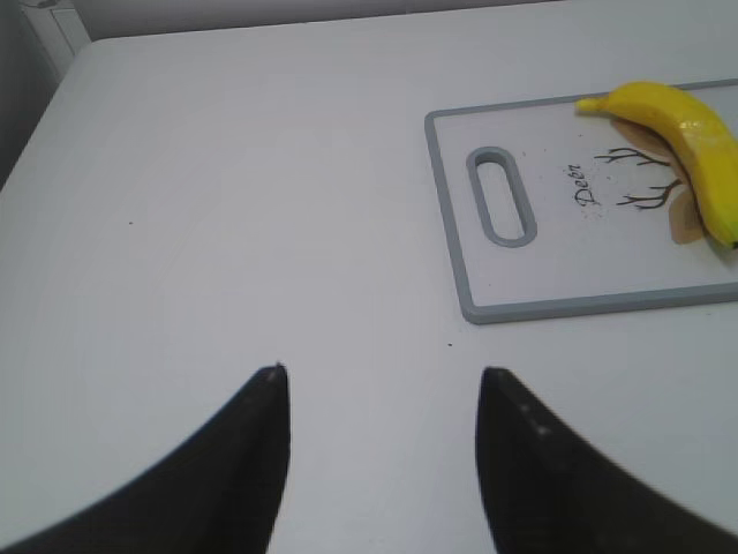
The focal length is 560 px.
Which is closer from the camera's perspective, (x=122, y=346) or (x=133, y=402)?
(x=133, y=402)

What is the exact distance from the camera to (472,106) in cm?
52.4

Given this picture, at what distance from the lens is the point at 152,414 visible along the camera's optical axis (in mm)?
369

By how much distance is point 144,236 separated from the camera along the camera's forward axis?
0.469 meters

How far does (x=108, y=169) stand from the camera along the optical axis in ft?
1.730

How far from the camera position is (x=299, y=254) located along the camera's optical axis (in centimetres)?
44.2

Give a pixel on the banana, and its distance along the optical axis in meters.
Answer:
[691, 137], 0.438 meters

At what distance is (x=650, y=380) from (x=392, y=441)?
0.542 feet

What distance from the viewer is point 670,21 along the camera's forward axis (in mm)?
593

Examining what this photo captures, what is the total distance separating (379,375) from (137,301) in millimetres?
195

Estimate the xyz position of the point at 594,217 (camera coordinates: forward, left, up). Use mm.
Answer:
(432, -169, 32)

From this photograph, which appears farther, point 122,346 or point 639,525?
point 122,346

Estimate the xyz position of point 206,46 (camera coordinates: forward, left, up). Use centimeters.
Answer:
(64.7, 18.7, 24.1)

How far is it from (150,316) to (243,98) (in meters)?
0.262

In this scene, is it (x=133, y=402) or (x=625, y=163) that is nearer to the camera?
(x=133, y=402)

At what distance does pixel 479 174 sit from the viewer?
477 mm

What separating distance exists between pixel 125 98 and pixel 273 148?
0.193 metres

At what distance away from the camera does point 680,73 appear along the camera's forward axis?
539 mm
